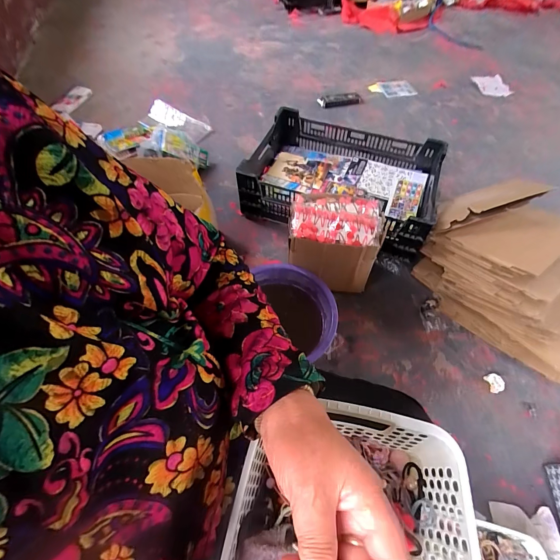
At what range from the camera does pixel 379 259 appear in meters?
1.024

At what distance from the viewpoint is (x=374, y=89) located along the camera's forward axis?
1596 millimetres

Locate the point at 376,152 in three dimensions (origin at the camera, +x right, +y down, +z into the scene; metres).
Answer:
(0.353, -0.465, 1.141)

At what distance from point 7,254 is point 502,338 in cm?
101.6

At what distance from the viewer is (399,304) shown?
91.3 centimetres

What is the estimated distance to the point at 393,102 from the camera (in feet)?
5.042

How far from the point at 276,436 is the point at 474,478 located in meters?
0.747

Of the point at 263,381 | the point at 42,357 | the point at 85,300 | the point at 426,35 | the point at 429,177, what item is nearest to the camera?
the point at 42,357

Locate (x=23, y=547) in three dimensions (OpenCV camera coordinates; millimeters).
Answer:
(-115, 120, 141)

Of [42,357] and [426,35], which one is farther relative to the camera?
[426,35]

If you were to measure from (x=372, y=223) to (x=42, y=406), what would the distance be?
0.747 metres

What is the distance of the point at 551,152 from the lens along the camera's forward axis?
1267 millimetres

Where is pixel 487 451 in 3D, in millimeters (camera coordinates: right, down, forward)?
(483, 400, 724)

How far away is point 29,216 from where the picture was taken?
154 mm

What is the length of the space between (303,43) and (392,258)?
5.316 feet

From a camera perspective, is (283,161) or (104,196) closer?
(104,196)

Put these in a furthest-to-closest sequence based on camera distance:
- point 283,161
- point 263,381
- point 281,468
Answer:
point 283,161 > point 263,381 > point 281,468

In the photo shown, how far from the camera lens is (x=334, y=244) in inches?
30.25

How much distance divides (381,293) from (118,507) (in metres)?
0.867

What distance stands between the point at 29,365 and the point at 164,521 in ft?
0.417

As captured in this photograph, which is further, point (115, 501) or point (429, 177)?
point (429, 177)

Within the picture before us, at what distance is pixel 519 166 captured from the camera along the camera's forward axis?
1.199m

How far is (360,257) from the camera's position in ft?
2.618
